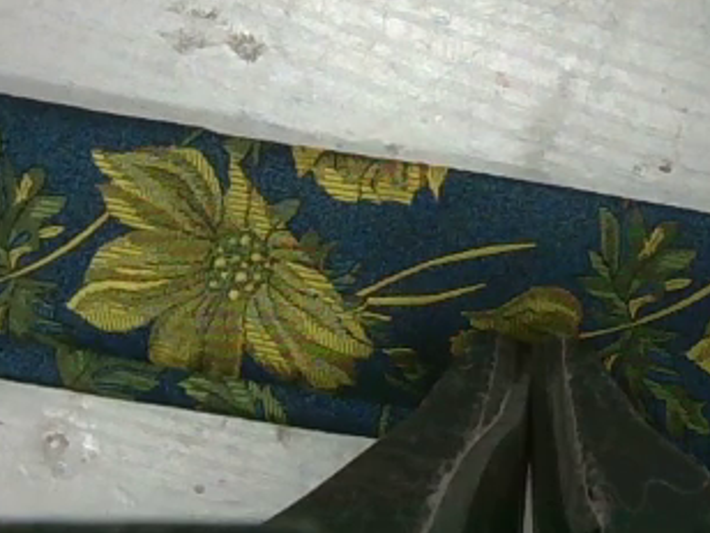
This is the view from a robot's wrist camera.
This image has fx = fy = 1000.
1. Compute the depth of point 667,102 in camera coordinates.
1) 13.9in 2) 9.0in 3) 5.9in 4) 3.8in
3
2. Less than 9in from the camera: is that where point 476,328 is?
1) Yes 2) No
1
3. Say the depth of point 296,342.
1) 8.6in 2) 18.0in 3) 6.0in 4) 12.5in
3
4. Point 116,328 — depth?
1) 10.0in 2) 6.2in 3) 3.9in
2
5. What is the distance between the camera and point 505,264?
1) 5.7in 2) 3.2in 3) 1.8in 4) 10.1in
1
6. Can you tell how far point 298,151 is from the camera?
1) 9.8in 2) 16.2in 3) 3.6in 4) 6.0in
4
